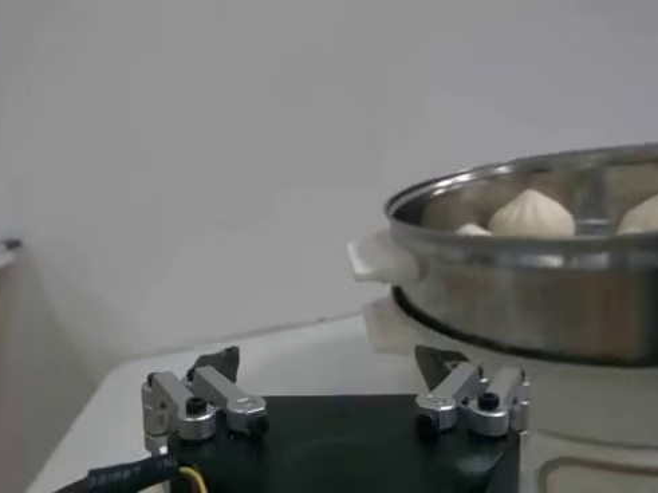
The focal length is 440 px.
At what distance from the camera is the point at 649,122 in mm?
672

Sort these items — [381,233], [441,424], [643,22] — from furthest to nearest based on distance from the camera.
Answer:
[643,22], [381,233], [441,424]

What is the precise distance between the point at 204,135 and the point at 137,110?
9.6 cm

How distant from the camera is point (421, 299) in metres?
0.325

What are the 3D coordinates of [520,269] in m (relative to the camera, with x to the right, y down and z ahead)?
(0.104, 0.013, 0.245)

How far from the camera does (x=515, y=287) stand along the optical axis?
0.251 metres

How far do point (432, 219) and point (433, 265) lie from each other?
0.454 ft

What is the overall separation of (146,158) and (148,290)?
19.5 cm

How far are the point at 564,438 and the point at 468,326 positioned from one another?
0.086 m

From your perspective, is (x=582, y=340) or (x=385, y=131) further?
(x=385, y=131)

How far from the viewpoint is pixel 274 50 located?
0.588 metres

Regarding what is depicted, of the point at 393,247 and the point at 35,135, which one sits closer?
the point at 393,247

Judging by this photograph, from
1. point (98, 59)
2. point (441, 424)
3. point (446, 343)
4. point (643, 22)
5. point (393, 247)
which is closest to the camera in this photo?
point (441, 424)

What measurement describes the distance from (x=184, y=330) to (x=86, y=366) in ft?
0.547

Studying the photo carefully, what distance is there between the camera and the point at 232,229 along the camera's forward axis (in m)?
0.643

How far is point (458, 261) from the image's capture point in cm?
27.3

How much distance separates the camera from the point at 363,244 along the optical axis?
0.356m

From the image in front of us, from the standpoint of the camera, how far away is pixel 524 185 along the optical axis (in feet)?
1.511

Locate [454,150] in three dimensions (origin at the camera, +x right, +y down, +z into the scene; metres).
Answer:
(0.181, -0.138, 0.646)

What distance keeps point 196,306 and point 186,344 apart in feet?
0.219

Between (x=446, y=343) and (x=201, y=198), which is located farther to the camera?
(x=201, y=198)

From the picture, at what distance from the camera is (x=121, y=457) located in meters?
0.453

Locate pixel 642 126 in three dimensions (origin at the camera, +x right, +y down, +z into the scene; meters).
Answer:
(0.463, -0.177, 0.672)
